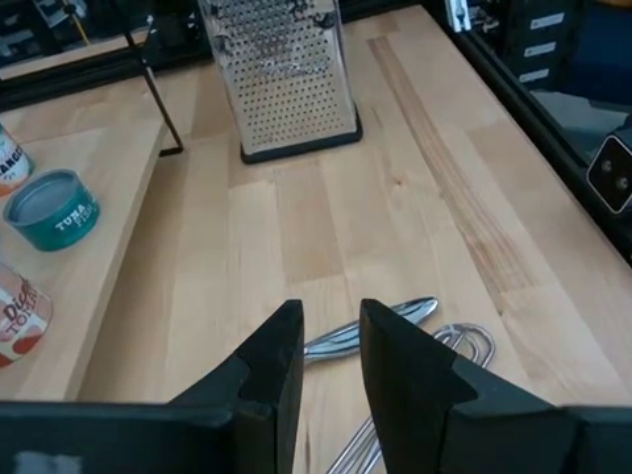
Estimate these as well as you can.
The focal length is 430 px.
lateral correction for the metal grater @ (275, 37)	left by 0.023 meters
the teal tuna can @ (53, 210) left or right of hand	left
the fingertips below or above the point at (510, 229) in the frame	below
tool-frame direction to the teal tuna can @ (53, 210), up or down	down
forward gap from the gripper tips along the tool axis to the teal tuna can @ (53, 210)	0.236 meters
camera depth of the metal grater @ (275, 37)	0.359 meters
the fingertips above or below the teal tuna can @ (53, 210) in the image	below
